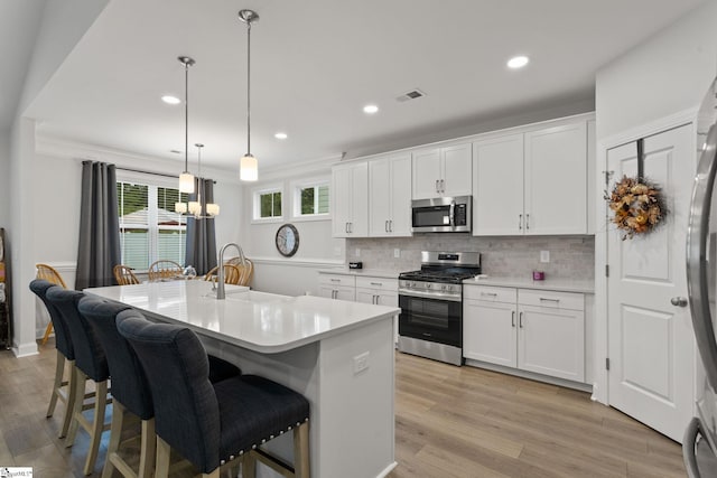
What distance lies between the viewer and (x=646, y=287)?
2.51 meters

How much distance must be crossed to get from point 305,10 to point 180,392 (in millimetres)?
2130

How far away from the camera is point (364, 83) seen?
3125mm

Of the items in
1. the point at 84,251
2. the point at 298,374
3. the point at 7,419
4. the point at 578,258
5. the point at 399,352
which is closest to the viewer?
the point at 298,374

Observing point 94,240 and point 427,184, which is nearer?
point 427,184

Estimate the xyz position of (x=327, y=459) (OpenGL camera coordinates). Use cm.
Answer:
(-14, -99, -161)

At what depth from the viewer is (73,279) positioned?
503 cm

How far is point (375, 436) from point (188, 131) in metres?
4.06

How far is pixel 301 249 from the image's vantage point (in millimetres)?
6238

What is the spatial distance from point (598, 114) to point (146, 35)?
3432 millimetres

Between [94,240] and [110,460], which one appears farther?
[94,240]

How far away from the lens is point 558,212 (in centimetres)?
334

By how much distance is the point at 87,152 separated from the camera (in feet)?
16.7

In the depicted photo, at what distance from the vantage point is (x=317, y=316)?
184cm

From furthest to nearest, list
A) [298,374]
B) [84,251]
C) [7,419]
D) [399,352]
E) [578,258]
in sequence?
[84,251] > [399,352] > [578,258] > [7,419] > [298,374]

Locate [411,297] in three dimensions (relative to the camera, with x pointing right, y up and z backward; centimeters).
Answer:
(61, -67, -409)

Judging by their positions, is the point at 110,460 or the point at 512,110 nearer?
the point at 110,460

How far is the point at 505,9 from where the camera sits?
213 cm

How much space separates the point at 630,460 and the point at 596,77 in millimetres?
2769

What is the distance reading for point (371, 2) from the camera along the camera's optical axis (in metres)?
2.07

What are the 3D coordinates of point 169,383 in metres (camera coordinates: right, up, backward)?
(-0.68, -0.52, -1.29)

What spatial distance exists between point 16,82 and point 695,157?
5.96 m

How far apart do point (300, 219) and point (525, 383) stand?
425cm
